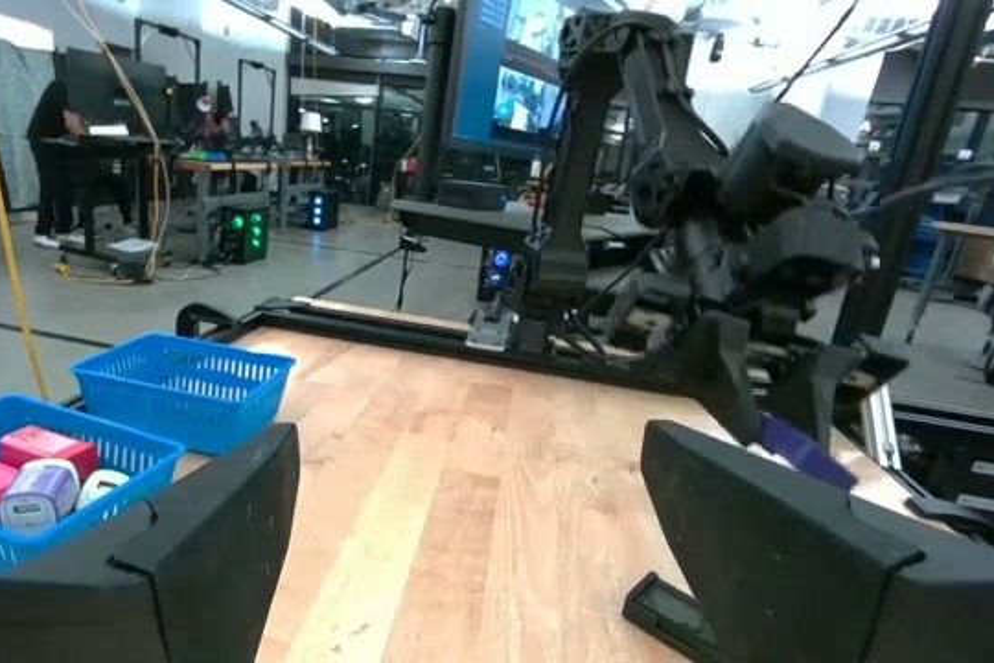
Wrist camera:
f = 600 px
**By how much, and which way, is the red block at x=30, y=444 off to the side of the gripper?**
9.8 in left

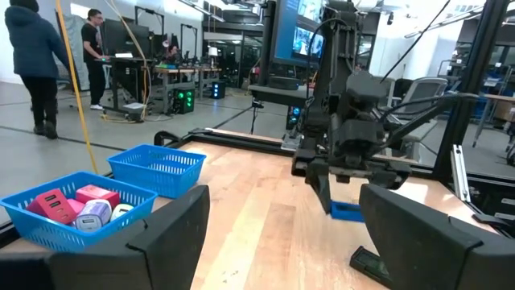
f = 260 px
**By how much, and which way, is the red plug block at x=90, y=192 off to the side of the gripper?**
9.9 in left

